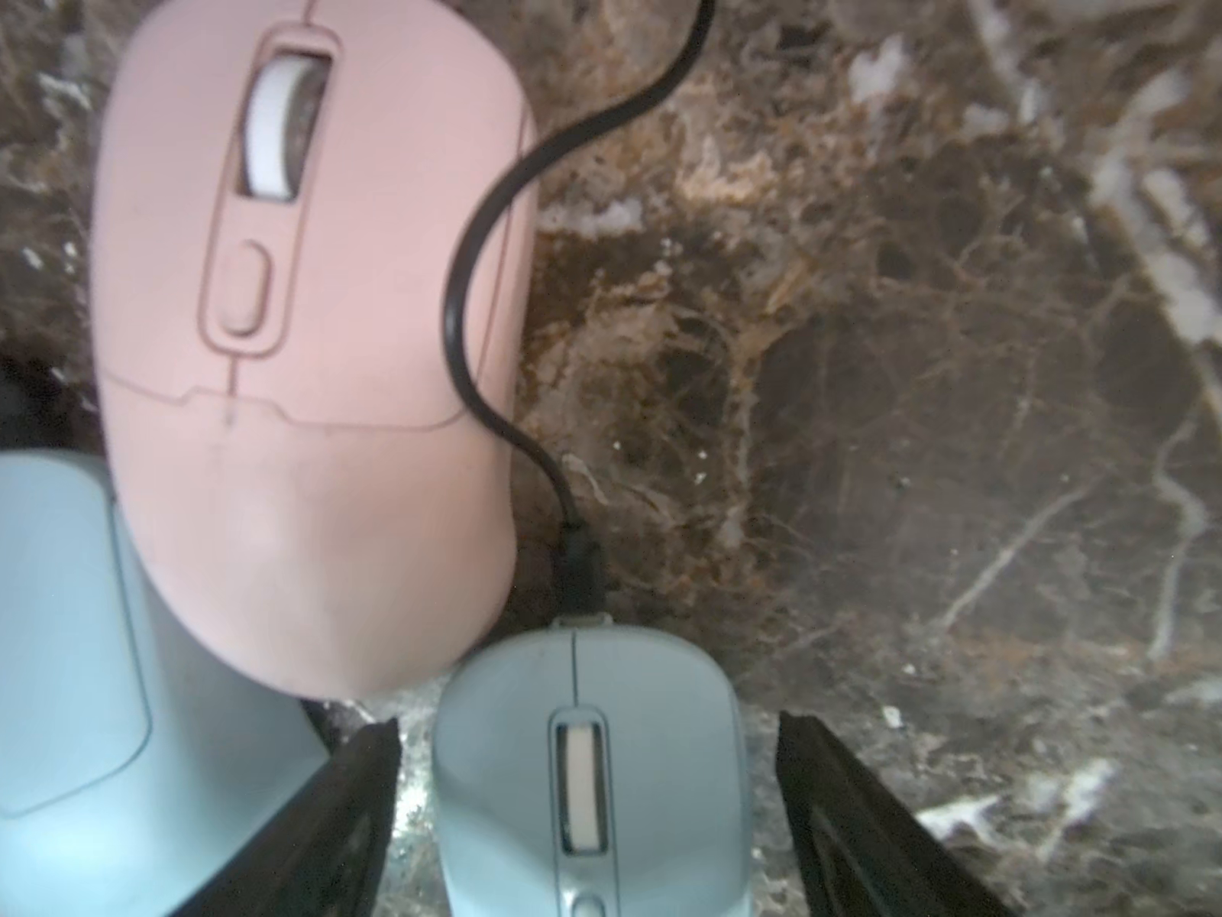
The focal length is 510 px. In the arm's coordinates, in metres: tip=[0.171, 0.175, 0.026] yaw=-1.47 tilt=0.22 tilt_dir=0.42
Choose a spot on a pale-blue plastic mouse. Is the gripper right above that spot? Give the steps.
Pale-blue plastic mouse: at (586, 795)
Going straight down, the gripper lands at: (592, 747)
Error right in the picture ≈ 0.000 m
Error up in the picture ≈ 0.001 m
Picture right, in the arm's axes = (cos(yaw), sin(yaw)) = (cos(-1.47), sin(-1.47)) = (0.101, -0.995)
Picture up, in the arm's axes = (-sin(yaw), cos(yaw)) = (0.995, 0.101)
Move = error right × picture right + error up × picture up = 0.000 × (0.101, -0.995) + 0.001 × (0.995, 0.101) = (0.001, 0.000) m
Goal = tip + move = (0.171, 0.175) + (0.001, 0.000) = (0.172, 0.175) m
Length of the move = √(0.001² + 0.000²) = 0.001 m
Lined up (within 0.02 m)? 0.001 < 0.02, so yes
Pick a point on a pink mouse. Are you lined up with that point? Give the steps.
Pink mouse: at (312, 358)
Going straight down, the gripper lands at: (592, 747)
Error right in the picture ≈ -0.031 m
Error up in the picture ≈ 0.067 m
Picture right, in the arm's axes = (cos(yaw), sin(yaw)) = (cos(-1.47), sin(-1.47)) = (0.101, -0.995)
Picture up, in the arm's axes = (-sin(yaw), cos(yaw)) = (0.995, 0.101)
Move = error right × picture right + error up × picture up = -0.031 × (0.101, -0.995) + 0.067 × (0.995, 0.101) = (0.064, 0.038) m
Goal = tip + move = (0.171, 0.175) + (0.064, 0.038) = (0.235, 0.213) m
Length of the move = √(0.064² + 0.038²) = 0.074 m
Lined up (within 0.02 m)? 0.074 ≥ 0.02, so no
